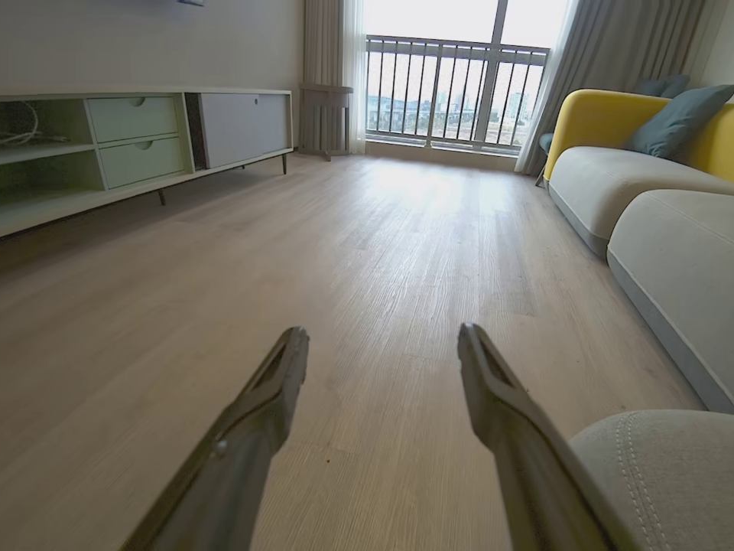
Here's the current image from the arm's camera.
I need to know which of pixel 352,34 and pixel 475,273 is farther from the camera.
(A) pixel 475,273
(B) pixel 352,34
(B)
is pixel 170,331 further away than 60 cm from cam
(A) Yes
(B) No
(A)
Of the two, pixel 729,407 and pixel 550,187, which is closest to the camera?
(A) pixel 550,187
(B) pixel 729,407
(B)
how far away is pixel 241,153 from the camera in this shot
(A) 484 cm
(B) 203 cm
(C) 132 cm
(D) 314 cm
(B)
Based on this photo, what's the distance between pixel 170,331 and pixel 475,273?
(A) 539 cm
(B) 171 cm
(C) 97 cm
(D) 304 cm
(C)
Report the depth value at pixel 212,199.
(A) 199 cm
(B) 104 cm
(A)
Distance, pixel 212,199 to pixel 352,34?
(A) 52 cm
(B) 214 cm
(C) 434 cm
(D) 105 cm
(B)
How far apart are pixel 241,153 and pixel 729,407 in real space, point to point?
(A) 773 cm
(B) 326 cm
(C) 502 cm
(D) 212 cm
(D)
